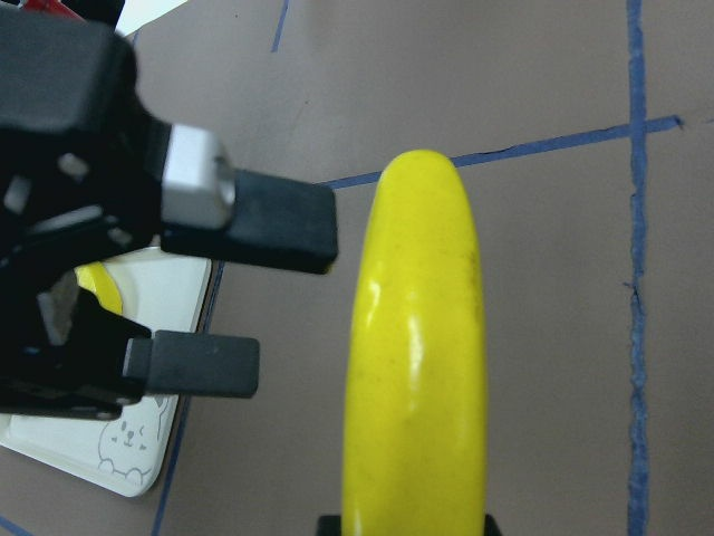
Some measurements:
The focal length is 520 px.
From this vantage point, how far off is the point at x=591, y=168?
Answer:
Around 13.9 inches.
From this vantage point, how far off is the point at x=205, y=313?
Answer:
Around 21.4 inches.
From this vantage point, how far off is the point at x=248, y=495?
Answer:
Around 17.0 inches.
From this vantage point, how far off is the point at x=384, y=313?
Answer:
Around 4.6 inches.
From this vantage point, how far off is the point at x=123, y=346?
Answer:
Around 7.5 inches.
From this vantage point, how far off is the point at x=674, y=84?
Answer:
Around 13.4 inches.
